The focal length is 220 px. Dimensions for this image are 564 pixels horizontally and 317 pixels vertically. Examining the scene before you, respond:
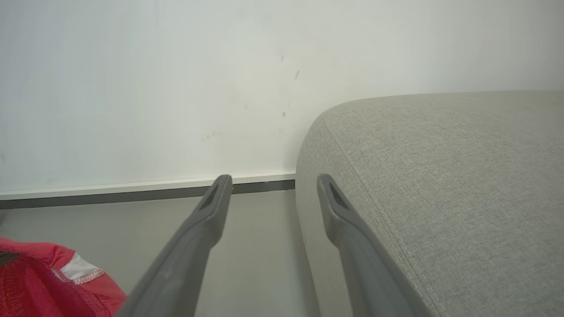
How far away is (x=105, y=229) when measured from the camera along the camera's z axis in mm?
570

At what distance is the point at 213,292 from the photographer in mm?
444

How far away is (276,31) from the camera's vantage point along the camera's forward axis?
1.348 feet

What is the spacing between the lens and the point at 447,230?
0.160 m

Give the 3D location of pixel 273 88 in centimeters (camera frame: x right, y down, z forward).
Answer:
(-1.9, -19.6, 47.9)

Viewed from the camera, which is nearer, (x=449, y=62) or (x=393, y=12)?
(x=393, y=12)

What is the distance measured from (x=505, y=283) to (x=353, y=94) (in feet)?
1.493

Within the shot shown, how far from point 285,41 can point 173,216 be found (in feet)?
1.744

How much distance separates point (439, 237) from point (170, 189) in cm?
66.0

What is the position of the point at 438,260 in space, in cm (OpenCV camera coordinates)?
(11.3, 6.2, 15.0)

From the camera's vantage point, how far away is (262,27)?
406mm

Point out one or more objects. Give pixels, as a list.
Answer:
- lifted red cloth [39, 282]

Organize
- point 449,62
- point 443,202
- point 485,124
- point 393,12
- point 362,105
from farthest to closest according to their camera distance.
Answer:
point 449,62 > point 393,12 > point 362,105 > point 485,124 > point 443,202

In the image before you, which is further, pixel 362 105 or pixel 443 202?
pixel 362 105

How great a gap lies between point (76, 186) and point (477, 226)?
34.52 inches

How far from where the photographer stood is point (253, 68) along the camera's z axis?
45.1cm

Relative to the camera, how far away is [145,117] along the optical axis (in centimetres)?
49.7

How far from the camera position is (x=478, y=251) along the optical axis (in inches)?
5.65
